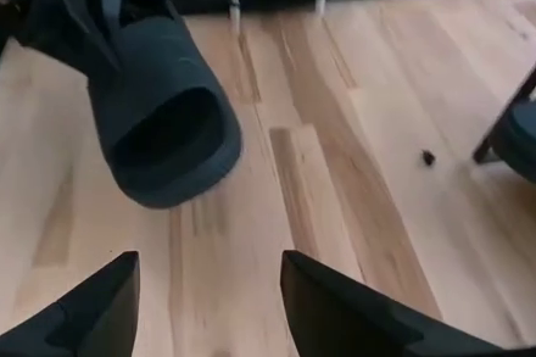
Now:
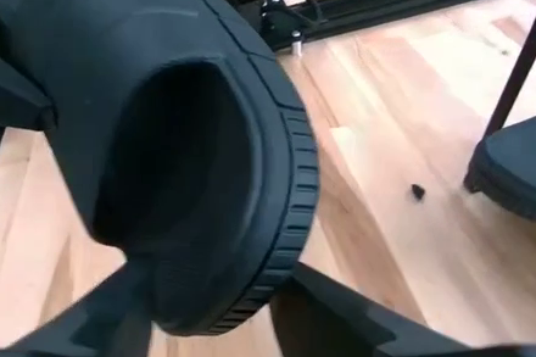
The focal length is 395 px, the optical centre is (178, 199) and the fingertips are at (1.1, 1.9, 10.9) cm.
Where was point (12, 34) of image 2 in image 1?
out of view
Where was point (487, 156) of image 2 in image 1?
[517, 126]
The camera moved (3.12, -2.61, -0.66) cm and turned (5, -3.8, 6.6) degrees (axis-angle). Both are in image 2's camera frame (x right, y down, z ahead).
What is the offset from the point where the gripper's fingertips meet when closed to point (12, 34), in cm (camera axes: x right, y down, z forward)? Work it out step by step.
In image 1: out of view, so can't triangulate
Depth ≈ 12.5 cm
Right of the camera = (x − centre x) × depth / focal length = (12 − 178) × 12.5 / 395 = -5.3 cm
Down from the camera = (y − centre y) × depth / focal length = (34 − 199) × 12.5 / 395 = -5.2 cm
From the fingertips = (right, down, depth) − fingertips = (-5.3, -5.2, 12.5) − (1.1, 1.9, 10.9) = (-6.4, -7.1, 1.6) cm
Between the fingers? no
